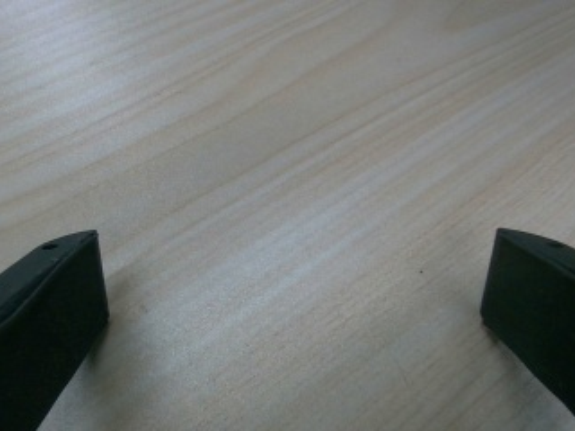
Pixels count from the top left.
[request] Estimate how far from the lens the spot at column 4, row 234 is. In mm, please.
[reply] approx. 132 mm
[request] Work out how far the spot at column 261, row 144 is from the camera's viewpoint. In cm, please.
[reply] approx. 15.5 cm
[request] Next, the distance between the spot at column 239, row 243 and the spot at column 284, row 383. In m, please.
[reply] approx. 0.048 m
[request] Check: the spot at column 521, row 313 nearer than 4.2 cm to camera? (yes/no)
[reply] no
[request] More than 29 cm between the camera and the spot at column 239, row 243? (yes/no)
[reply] no
